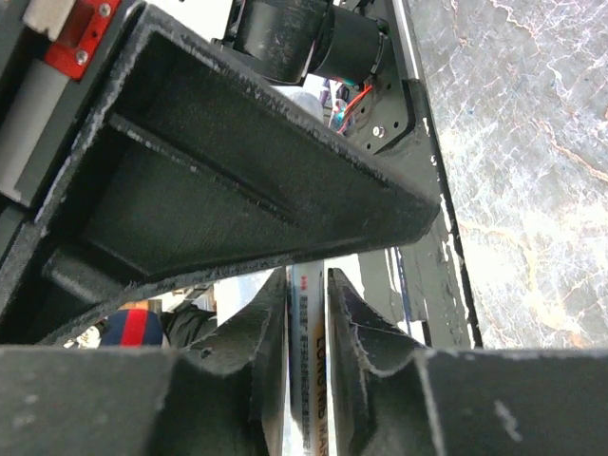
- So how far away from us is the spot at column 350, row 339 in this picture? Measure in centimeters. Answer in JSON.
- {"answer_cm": 8.3}
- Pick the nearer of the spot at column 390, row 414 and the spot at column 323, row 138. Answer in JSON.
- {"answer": "spot at column 390, row 414"}
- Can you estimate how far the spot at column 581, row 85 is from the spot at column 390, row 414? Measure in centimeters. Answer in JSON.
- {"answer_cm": 25.9}
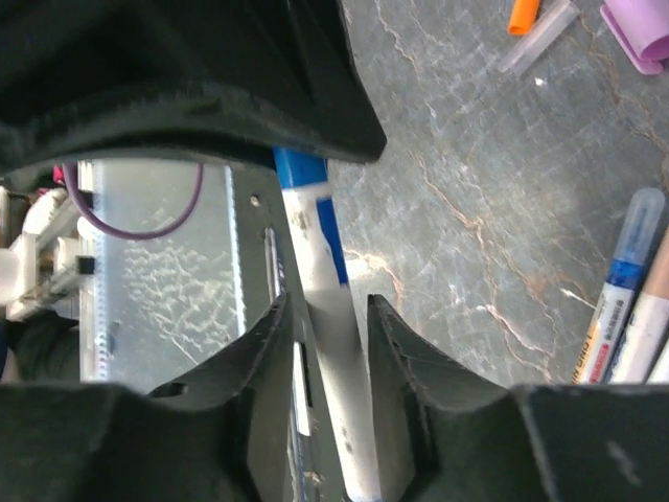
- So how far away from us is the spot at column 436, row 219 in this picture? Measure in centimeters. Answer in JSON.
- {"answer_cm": 27.4}
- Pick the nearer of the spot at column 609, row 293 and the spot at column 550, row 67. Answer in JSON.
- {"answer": "spot at column 609, row 293"}
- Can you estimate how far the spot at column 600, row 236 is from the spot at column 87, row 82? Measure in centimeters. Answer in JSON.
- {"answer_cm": 21.6}
